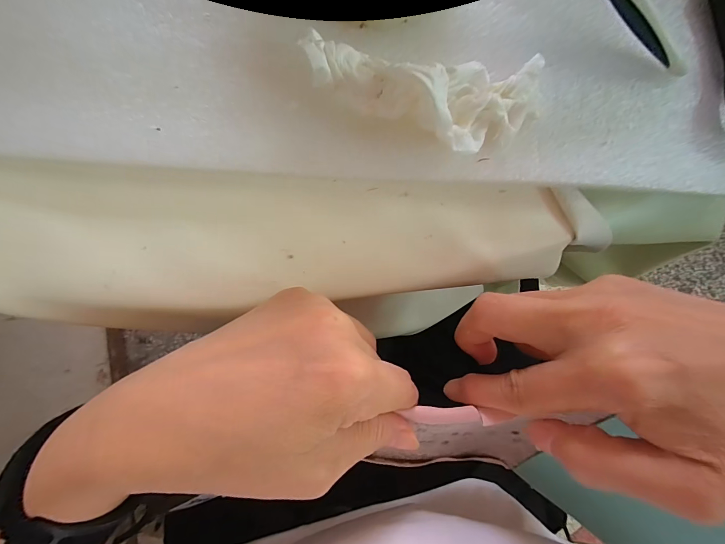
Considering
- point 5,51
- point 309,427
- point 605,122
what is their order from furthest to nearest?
point 605,122
point 5,51
point 309,427

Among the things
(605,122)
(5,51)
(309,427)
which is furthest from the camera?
(605,122)

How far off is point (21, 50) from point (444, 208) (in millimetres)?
198

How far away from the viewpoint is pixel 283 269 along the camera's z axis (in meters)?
0.164

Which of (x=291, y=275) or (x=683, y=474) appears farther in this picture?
(x=291, y=275)

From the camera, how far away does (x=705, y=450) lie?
10.7 centimetres

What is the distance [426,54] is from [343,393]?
16.6 centimetres

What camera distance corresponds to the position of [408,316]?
0.274 metres

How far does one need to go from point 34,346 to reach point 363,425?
2.206 ft

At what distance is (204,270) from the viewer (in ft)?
0.514

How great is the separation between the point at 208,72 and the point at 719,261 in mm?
1444

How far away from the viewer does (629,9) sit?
16.2cm

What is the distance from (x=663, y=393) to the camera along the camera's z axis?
0.111 meters

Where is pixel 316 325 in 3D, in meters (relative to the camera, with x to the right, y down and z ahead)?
(-0.017, 0.019, 0.121)

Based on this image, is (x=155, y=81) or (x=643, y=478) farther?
(x=155, y=81)

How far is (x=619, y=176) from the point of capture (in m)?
0.181

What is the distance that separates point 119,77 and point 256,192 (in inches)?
2.86

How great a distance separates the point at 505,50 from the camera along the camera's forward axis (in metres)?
0.176

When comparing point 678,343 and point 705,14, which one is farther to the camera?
point 705,14

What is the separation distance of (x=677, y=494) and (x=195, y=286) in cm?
19.8

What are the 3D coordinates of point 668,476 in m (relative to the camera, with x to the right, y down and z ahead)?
(0.101, 0.068, 0.111)

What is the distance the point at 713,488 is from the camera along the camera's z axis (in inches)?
4.11

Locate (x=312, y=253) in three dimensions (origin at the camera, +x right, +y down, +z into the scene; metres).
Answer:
(-0.025, -0.009, 0.169)
